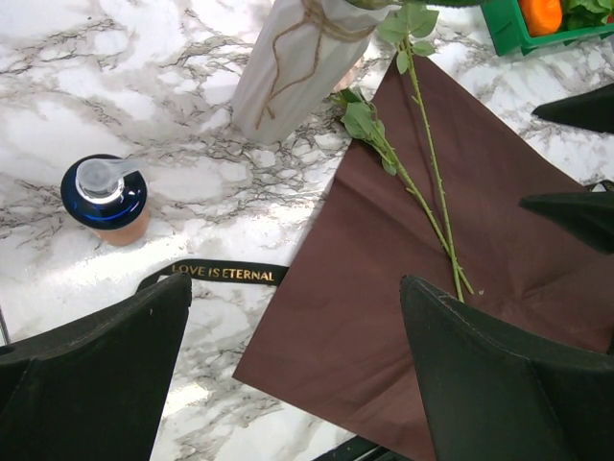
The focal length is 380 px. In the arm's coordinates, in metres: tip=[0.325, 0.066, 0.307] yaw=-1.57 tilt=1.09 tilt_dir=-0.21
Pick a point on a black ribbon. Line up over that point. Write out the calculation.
Black ribbon: pixel (201, 269)
Spot straight below the gripper: (205, 294)
Error right in the picture ≈ -0.006 m
Error up in the picture ≈ 0.027 m
Picture right, in the arm's axes = (cos(yaw), sin(yaw)) = (cos(-1.57), sin(-1.57)) = (0.001, -1.000)
Picture up, in the arm's axes = (-sin(yaw), cos(yaw)) = (1.000, 0.001)
Move = error right × picture right + error up × picture up = -0.006 × (0.001, -1.000) + 0.027 × (1.000, 0.001) = (0.027, 0.006) m
Goal = tip + move = (0.325, 0.066) + (0.027, 0.006) = (0.352, 0.072) m
Length of the move = √(0.027² + 0.006²) = 0.028 m
Lined up to begin with (within 0.02 m)? 0.028 ≥ 0.02, so no
